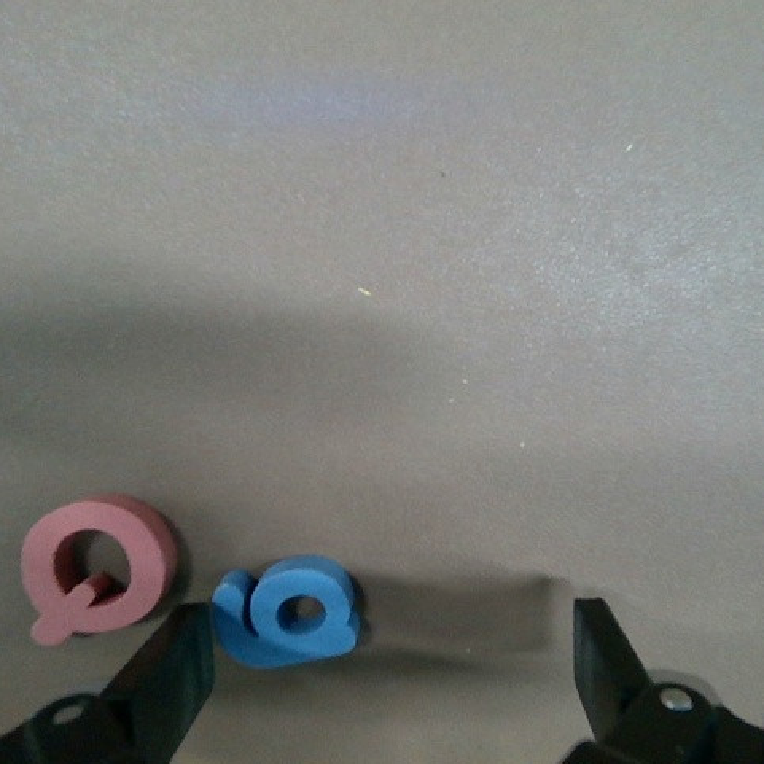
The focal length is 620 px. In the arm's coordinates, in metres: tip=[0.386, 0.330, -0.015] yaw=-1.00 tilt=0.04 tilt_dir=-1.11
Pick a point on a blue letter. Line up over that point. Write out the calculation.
Blue letter: pixel (287, 608)
Going straight down, the gripper lands at: (394, 608)
Error right in the picture ≈ -0.026 m
Error up in the picture ≈ 0.007 m
Picture right, in the arm's axes = (cos(yaw), sin(yaw)) = (cos(-1.00), sin(-1.00)) = (0.540, -0.841)
Picture up, in the arm's axes = (-sin(yaw), cos(yaw)) = (0.841, 0.540)
Move = error right × picture right + error up × picture up = -0.026 × (0.540, -0.841) + 0.007 × (0.841, 0.540) = (-0.008, 0.026) m
New position = tip + move = (0.386, 0.330) + (-0.008, 0.026) = (0.378, 0.356) m
Distance to move = √((-0.008)² + 0.026²) = 0.027 m
Already lined up (within 0.02 m)? 0.027 ≥ 0.02, so no
